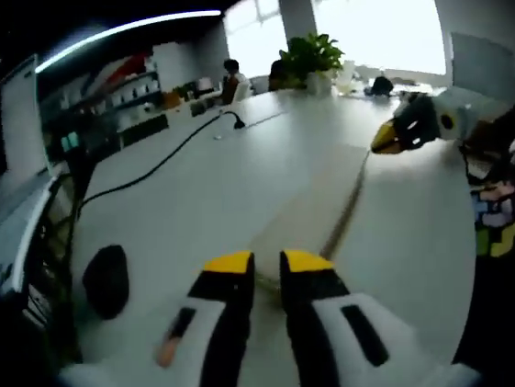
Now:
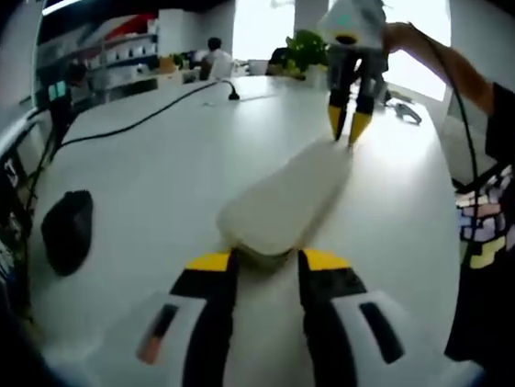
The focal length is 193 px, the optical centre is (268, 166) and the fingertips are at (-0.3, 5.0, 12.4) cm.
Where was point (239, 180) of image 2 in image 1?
[262, 209]
